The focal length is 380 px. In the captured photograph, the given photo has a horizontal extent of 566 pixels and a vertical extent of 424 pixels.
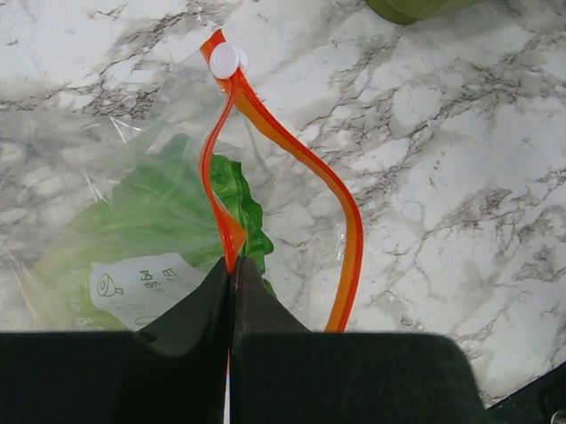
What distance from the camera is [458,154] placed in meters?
0.440

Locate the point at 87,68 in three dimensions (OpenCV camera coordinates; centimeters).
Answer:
(-16.7, -12.3, 31.4)

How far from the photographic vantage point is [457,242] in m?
0.428

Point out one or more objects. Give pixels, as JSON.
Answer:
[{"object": "orange-red zipper", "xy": [290, 146]}]

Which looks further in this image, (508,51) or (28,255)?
(508,51)

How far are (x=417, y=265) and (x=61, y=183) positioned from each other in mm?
347

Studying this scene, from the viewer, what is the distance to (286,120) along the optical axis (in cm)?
37.4

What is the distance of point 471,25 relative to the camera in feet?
1.527

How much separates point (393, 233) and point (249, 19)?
0.255m

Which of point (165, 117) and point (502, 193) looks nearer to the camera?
point (165, 117)

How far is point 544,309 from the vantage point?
46.1 centimetres

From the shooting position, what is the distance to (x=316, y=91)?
0.387m

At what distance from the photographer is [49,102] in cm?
30.1

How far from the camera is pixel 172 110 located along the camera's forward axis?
0.336 meters

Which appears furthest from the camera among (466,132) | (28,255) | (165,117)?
(466,132)

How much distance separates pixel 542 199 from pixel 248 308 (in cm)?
50.0

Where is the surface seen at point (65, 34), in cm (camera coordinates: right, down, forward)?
(-18.4, -15.1, 31.1)

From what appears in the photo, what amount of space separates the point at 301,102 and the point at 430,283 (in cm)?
22.9
